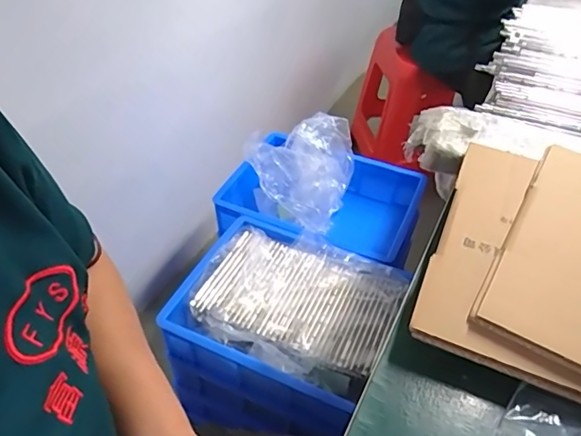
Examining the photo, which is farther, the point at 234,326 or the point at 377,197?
the point at 377,197

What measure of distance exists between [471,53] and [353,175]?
465 millimetres

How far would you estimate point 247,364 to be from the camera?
0.78 m

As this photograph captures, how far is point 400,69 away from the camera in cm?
150.1

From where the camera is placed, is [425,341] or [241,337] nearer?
[425,341]

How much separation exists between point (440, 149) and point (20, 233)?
1.646ft

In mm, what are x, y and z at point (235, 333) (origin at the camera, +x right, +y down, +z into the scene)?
(-94, 199, 840)

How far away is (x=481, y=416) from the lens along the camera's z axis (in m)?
0.38

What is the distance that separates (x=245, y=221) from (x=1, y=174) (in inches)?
32.64

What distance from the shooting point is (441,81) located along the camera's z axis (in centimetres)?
140.8

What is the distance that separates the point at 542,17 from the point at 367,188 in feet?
1.79

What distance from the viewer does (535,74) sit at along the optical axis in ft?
2.30

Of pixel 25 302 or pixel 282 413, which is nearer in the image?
pixel 25 302

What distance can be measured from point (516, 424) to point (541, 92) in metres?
0.49

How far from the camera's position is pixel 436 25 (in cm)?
135.3

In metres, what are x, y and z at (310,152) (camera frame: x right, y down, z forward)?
(0.046, -0.147, 1.095)

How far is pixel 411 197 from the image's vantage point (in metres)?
1.23

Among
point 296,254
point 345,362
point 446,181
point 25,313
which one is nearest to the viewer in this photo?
point 25,313

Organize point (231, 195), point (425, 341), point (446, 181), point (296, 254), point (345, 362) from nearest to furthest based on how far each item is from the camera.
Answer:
point (425, 341) → point (446, 181) → point (345, 362) → point (296, 254) → point (231, 195)

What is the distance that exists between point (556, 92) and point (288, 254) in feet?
1.75

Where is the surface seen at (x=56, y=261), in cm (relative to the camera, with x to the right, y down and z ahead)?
(-10.9, 2.0, 22.7)

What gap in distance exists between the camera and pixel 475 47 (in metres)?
1.29

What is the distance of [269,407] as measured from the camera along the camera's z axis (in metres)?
0.83
